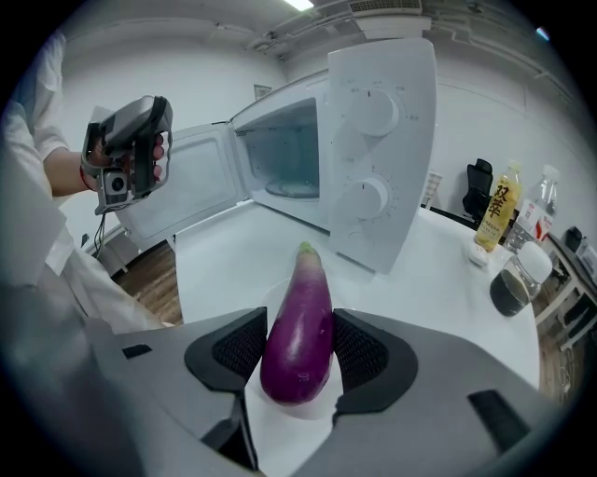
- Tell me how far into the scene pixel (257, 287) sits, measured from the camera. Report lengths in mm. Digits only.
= 193
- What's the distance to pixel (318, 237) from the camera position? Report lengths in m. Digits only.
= 0.274
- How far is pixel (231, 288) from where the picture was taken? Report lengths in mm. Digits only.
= 192
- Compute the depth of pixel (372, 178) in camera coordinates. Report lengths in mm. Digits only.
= 121
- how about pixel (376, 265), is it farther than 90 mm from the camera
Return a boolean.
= true
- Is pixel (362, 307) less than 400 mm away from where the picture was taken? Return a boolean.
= true
